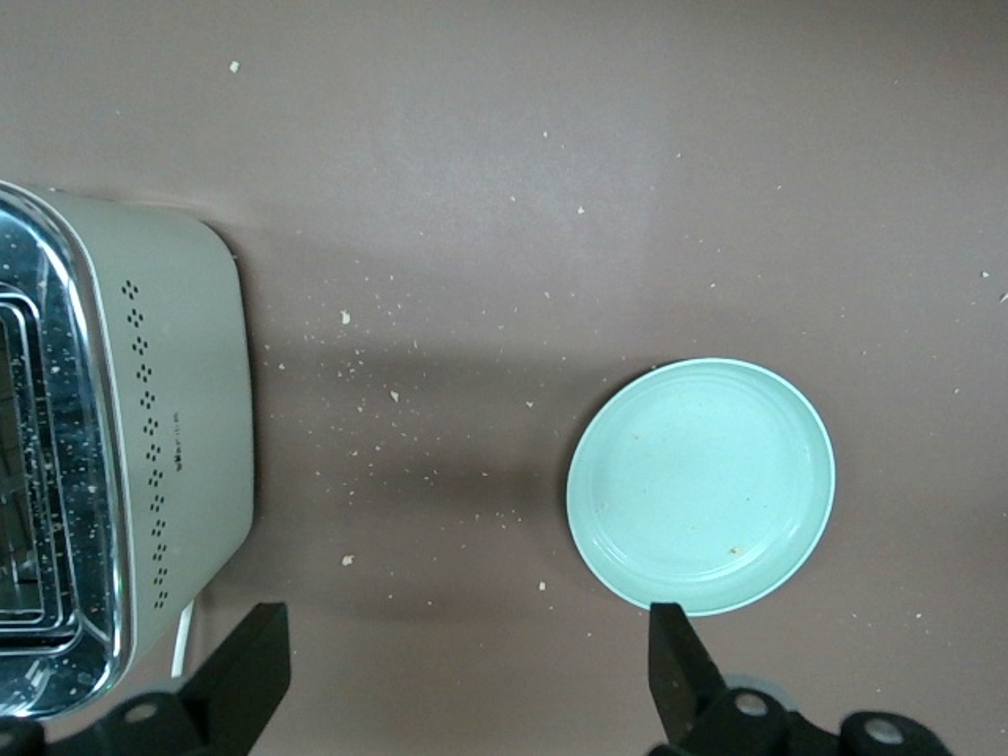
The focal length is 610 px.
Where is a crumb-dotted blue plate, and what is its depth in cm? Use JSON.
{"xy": [701, 481], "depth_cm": 46.5}
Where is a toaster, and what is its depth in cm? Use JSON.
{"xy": [128, 392], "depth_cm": 27.6}
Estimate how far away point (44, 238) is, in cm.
24.3
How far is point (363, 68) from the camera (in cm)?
40.3
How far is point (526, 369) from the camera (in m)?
0.446
